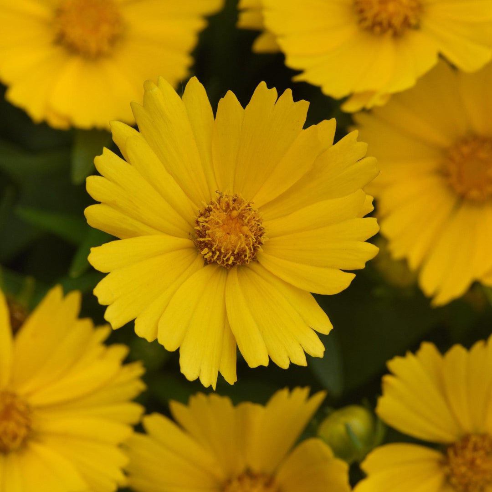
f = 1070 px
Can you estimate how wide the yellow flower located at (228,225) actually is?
~5.0 cm
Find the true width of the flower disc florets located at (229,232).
~1.2 cm
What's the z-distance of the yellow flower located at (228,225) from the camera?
~18.3 cm
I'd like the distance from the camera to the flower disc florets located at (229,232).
~18.2 cm
